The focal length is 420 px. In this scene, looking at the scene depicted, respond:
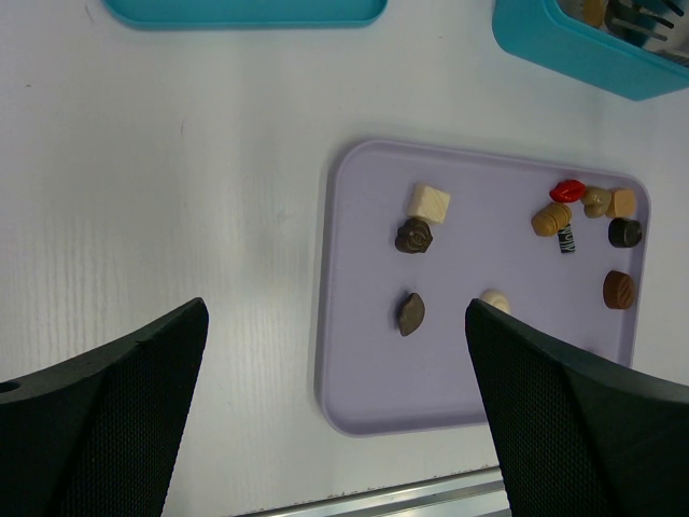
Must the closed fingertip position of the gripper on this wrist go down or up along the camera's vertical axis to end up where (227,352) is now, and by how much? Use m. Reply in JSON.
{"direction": "down", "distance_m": 0.045}

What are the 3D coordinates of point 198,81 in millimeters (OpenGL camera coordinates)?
(-94, 115, -269)

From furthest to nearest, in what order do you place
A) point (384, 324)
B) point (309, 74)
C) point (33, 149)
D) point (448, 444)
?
point (448, 444), point (384, 324), point (309, 74), point (33, 149)

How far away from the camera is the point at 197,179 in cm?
27.4

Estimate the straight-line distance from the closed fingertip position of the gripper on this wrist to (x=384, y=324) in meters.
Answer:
0.181

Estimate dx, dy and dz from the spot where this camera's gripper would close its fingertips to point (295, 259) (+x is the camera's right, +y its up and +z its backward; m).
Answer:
(-0.032, 0.020, -0.150)

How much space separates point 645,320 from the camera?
416 millimetres

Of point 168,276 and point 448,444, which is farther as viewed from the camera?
point 448,444

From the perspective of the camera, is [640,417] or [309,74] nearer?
[640,417]

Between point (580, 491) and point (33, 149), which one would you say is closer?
point (580, 491)

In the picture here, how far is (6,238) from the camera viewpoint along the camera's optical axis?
24.4 cm

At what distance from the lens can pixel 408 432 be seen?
332mm

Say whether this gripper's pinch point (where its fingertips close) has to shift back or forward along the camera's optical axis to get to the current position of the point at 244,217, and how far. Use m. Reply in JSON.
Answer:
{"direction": "forward", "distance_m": 0.137}

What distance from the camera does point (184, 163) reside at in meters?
0.271

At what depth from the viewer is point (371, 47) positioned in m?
0.304

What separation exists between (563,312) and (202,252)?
0.312 m

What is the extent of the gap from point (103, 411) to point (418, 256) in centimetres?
26.7

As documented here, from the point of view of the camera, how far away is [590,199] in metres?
0.367

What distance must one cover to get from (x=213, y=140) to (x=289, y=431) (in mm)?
211

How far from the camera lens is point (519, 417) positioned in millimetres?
107

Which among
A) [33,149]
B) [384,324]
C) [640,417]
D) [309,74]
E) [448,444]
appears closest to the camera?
[640,417]

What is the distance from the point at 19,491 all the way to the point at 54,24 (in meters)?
0.274

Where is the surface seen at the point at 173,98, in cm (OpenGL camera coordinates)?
(-10.9, 10.3, -26.6)

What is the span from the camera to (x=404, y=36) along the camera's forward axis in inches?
12.23

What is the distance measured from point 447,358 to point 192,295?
20.4cm

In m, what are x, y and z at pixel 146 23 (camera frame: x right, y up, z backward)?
(-0.121, 0.145, -0.254)

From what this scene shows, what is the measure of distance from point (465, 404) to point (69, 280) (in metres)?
0.308
